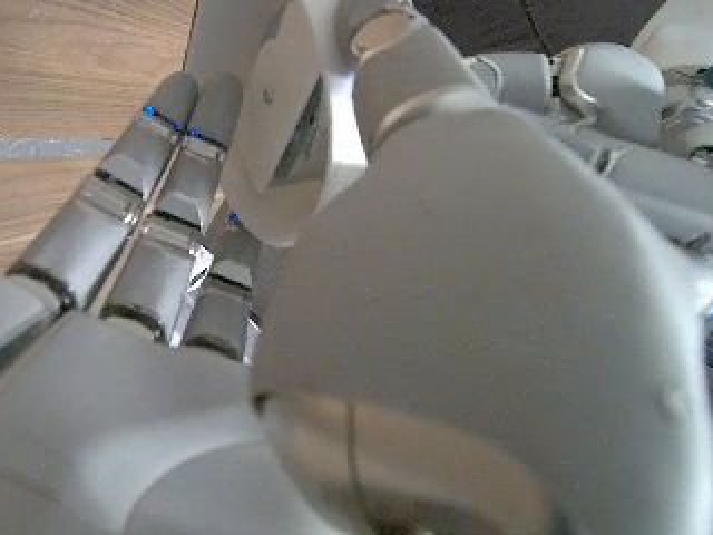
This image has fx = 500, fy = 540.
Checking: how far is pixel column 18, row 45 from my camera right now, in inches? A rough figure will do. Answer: ~12 inches
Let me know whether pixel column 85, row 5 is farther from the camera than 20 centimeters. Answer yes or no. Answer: yes
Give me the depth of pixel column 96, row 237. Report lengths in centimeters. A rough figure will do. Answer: ~10 centimeters
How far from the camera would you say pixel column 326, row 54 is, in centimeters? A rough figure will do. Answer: ~13 centimeters
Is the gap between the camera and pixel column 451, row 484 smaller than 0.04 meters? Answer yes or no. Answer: no
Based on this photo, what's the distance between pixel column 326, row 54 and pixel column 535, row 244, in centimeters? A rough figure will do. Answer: ~8 centimeters
